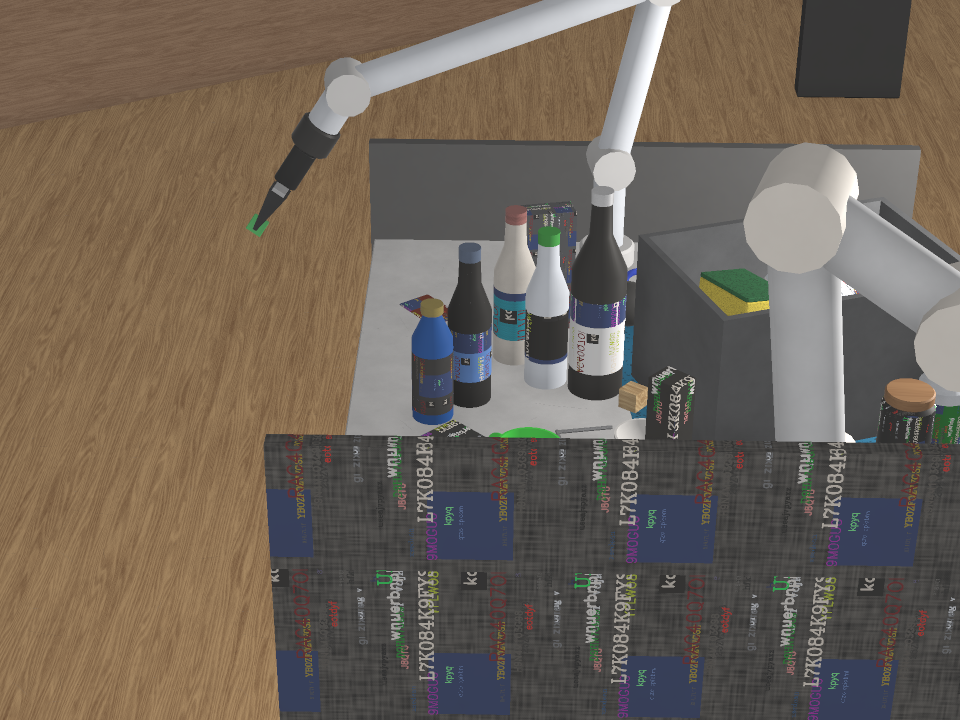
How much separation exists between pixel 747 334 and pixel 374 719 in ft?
2.470

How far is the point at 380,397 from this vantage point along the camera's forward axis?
8.508 feet

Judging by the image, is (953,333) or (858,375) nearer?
(953,333)

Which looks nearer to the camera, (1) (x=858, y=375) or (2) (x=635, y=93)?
(1) (x=858, y=375)

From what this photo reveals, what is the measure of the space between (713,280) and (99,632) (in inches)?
60.53

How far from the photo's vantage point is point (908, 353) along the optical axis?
8.073 feet

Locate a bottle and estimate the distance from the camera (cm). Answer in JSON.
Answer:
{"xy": [546, 316], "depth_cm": 255.8}

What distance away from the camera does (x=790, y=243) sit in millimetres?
2035

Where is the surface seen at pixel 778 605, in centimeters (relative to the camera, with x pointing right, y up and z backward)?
(28.9, -23.8, -181.1)

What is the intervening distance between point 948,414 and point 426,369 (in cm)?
68.2

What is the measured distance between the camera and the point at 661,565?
1.790 meters

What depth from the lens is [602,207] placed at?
2.471 m

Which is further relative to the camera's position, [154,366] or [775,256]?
[154,366]

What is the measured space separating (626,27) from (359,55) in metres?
0.936

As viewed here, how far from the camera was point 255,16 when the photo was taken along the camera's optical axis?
584.6 cm

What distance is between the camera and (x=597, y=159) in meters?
2.839

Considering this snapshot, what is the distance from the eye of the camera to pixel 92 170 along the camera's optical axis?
17.359 feet

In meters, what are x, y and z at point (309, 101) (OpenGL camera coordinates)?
(-0.525, 0.796, -5.754)
